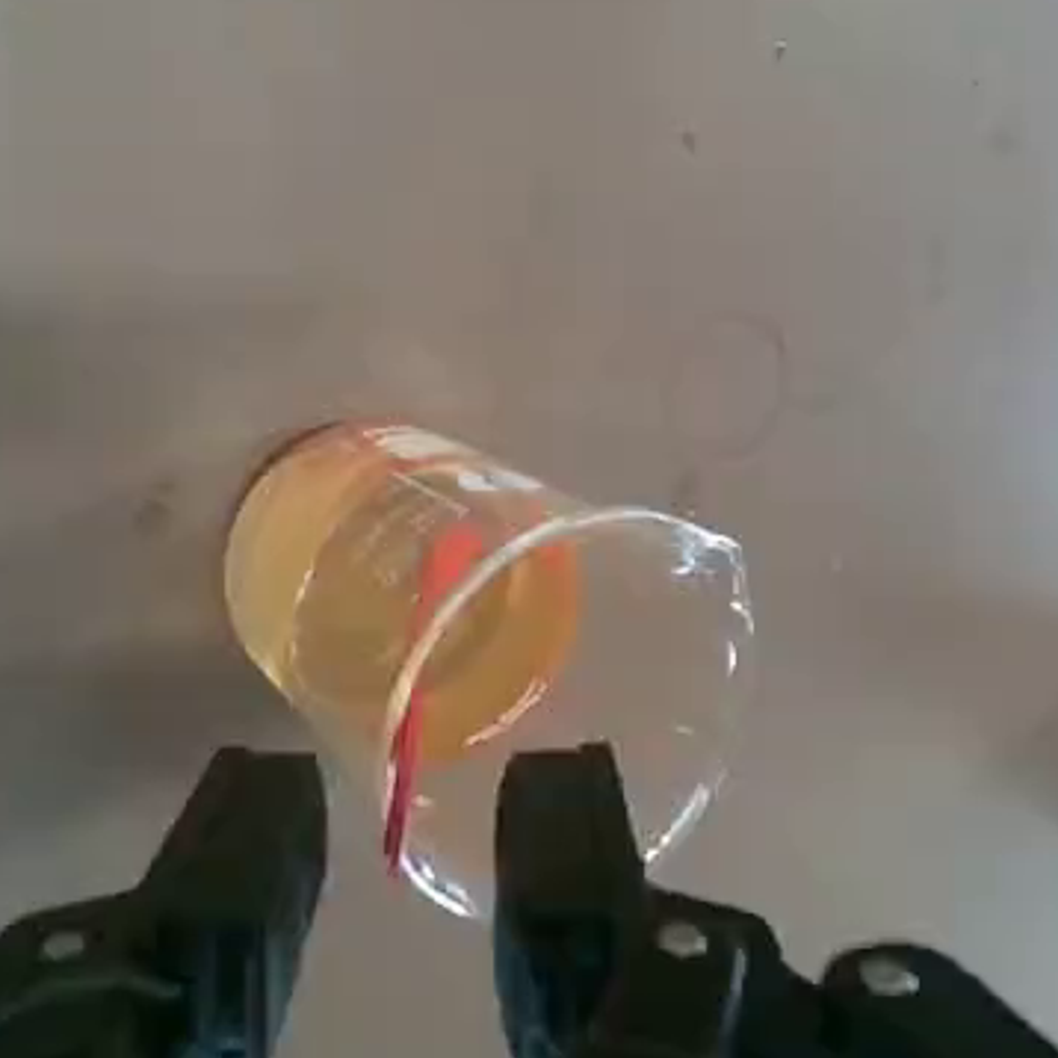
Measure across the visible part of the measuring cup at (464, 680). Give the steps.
True span ~ 11.0 cm
Edge pixels: (229, 599), (721, 769)
Span in the image = sqrt((721 - 229)**2 + (769 - 599)**2) = 521 px
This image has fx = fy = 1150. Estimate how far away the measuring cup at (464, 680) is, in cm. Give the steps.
Depth = focal length * true span / span in the image = 1150 * 11.0 / 521 = 24.3 cm
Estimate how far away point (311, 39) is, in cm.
24.3
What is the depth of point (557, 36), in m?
0.272
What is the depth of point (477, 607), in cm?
26.6
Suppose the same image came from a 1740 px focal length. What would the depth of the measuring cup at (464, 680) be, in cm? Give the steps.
Depth = focal length * true span / span in the image = 1740 * 11.0 / 521 = 36.7 cm
